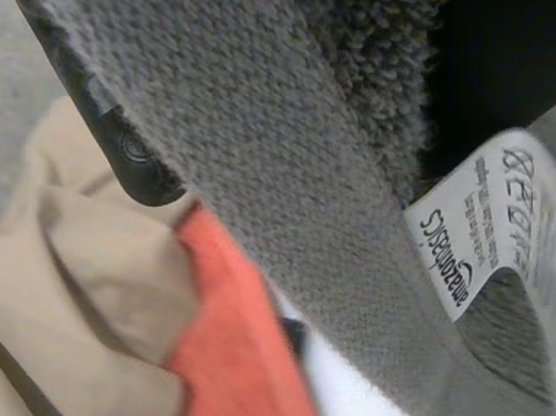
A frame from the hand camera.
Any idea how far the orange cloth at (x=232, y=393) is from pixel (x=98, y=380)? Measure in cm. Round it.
6 cm

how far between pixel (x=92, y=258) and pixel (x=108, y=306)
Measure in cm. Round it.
3 cm

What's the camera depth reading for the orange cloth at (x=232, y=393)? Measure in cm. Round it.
28 cm

